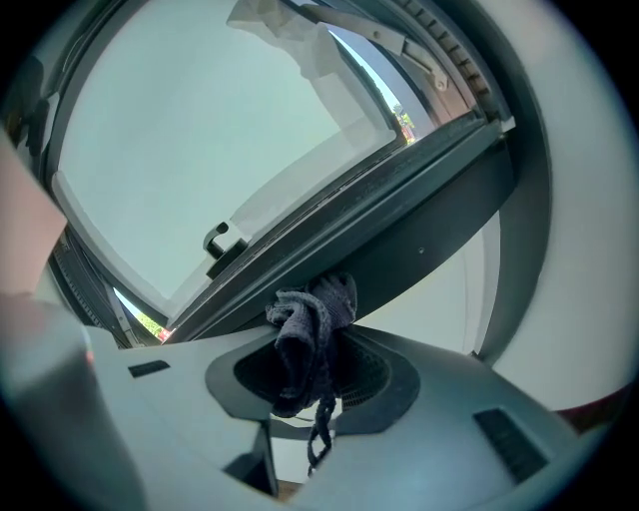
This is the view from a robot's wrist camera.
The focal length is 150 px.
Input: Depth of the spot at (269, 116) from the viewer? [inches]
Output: 7.5 inches
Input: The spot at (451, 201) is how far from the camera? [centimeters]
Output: 9.1 centimeters
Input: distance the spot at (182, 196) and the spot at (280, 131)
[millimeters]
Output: 223 millimeters
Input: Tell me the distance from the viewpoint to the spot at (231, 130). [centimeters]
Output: 19.2 centimeters
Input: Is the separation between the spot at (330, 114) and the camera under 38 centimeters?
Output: yes
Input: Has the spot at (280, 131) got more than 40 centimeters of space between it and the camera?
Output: no
